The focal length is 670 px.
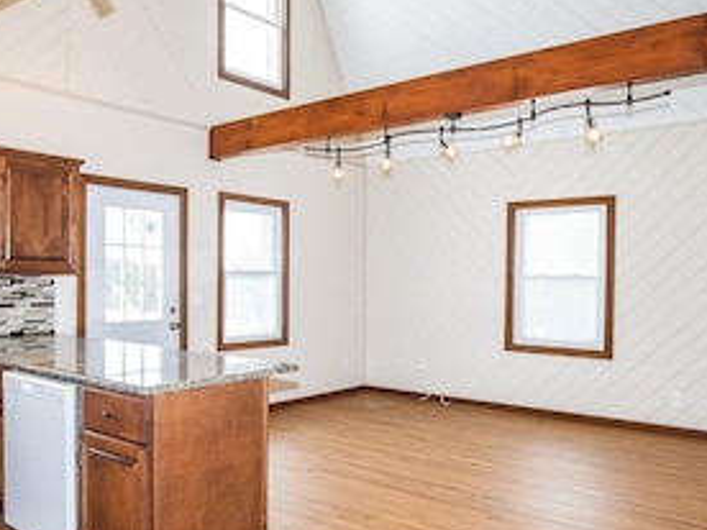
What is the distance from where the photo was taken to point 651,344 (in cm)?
638

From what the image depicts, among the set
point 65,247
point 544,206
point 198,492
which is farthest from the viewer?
point 544,206

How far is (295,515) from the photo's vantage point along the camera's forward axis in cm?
382

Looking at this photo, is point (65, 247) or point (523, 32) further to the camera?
point (523, 32)

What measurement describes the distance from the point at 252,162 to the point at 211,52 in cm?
109

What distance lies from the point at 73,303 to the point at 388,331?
12.7ft

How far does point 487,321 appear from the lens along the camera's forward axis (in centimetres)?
717

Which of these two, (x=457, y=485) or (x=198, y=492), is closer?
(x=198, y=492)

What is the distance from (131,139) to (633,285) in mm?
4618

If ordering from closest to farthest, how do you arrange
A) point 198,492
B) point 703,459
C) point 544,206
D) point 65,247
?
point 198,492
point 65,247
point 703,459
point 544,206

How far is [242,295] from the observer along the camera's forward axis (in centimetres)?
645

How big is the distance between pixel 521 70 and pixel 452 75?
45cm

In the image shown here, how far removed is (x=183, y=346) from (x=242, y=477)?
2.89 m

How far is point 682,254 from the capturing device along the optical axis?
246 inches

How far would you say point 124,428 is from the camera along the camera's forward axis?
107 inches

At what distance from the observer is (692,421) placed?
6196mm

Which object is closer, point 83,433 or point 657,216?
point 83,433

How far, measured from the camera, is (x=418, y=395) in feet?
24.8

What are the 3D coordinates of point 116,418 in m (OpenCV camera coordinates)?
(-1.02, 0.65, 2.74)

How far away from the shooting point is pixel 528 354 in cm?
695

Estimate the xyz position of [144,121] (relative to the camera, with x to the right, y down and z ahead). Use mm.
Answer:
(-1773, -1196, 5444)

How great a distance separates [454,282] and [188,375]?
486 cm

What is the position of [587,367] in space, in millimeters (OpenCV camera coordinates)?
(2138, 972, 6674)
